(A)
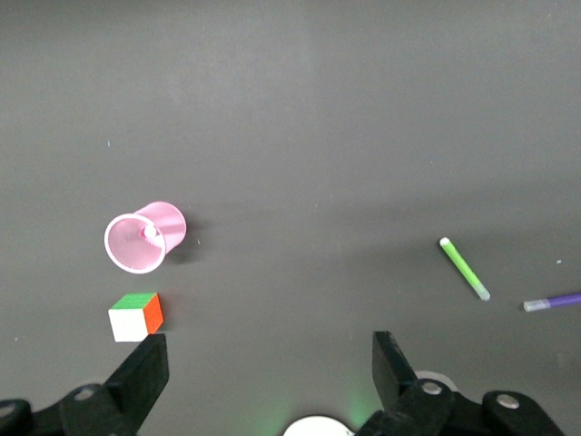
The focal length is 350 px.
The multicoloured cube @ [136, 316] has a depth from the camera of 58.3 cm.
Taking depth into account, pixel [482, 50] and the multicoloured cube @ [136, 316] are 66.6 cm apart.
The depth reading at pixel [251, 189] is 56.7 cm.
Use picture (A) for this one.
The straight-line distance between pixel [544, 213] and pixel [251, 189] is 46.2 cm.
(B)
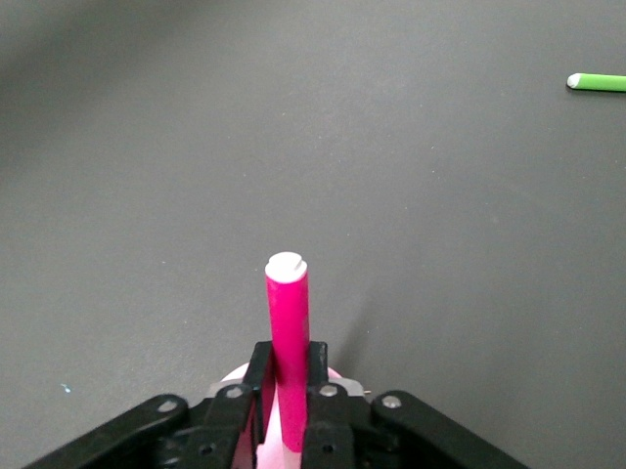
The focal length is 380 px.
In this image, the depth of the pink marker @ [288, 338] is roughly 14.4 cm.
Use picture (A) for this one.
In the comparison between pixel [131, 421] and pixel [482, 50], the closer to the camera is pixel [131, 421].
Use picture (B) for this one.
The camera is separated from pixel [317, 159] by 35.6 cm.
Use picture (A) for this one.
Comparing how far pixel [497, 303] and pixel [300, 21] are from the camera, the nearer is pixel [300, 21].
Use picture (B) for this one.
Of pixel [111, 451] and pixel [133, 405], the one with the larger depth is pixel [133, 405].
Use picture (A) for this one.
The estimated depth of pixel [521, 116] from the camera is 50.8 cm.
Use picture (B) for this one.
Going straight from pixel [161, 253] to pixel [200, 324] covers 6.8 cm.
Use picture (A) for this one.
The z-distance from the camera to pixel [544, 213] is 54.4 cm.
